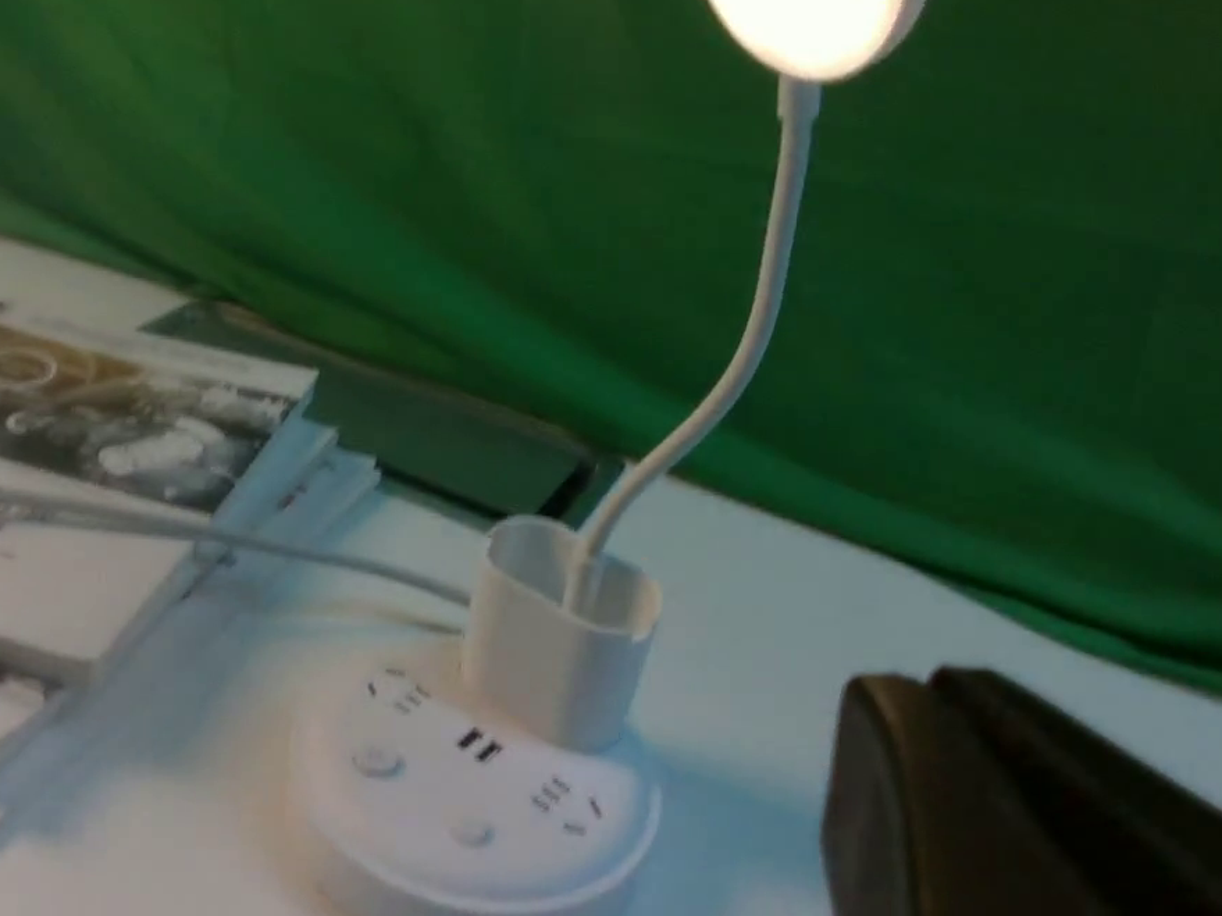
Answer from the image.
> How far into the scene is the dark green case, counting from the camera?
0.692 meters
